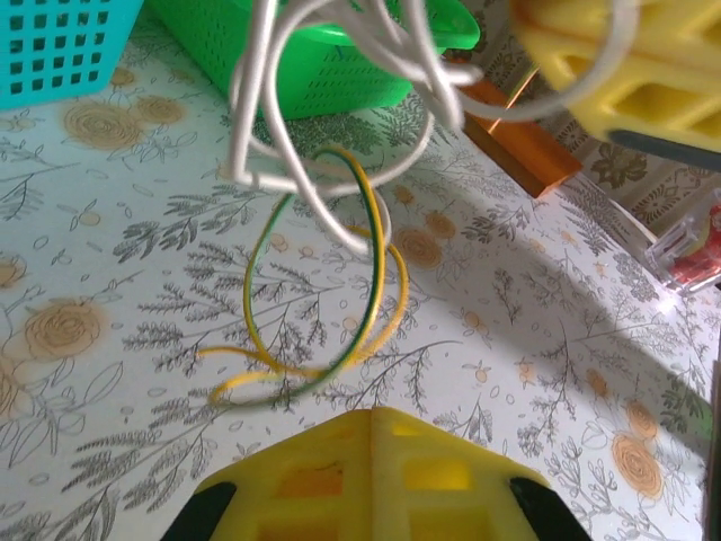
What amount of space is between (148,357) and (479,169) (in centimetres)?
35.4

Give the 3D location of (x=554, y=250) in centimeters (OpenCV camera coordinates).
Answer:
(17.6, -1.9, 40.5)

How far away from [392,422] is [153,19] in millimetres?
403

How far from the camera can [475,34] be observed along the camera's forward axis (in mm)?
376

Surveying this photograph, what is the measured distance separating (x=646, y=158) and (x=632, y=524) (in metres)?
0.474

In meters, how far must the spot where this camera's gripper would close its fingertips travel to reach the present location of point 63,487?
0.133

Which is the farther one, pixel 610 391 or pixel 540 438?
pixel 610 391

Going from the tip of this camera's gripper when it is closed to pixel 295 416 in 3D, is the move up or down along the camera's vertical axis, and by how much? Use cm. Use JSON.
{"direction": "down", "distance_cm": 3.4}

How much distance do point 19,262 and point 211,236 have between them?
0.089 m

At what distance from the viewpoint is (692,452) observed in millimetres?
312

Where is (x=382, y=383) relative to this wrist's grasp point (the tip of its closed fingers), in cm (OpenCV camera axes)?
(0.8, 2.7, 14.5)

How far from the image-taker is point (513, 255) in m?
0.371

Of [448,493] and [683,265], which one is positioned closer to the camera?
[448,493]

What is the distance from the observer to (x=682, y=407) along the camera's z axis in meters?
0.340

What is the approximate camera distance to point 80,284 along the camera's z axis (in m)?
0.202

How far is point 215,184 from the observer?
10.89 inches

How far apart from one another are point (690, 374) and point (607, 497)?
18.7 cm

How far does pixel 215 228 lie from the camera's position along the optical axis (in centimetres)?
25.5

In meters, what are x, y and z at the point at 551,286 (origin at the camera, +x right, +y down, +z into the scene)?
(0.157, 0.013, 0.366)

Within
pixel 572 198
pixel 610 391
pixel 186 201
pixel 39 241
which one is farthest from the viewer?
pixel 572 198

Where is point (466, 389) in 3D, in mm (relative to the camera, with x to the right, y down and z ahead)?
(61, 70, 261)

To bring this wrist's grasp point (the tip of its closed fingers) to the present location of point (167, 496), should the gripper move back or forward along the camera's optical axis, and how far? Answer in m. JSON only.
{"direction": "forward", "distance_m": 0.073}

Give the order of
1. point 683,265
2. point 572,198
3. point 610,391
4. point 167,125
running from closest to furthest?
point 167,125 → point 610,391 → point 683,265 → point 572,198

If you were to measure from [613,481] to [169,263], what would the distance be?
28.8cm

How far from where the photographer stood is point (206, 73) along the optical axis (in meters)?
0.331

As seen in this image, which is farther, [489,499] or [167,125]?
[167,125]

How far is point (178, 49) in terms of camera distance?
13.71 inches
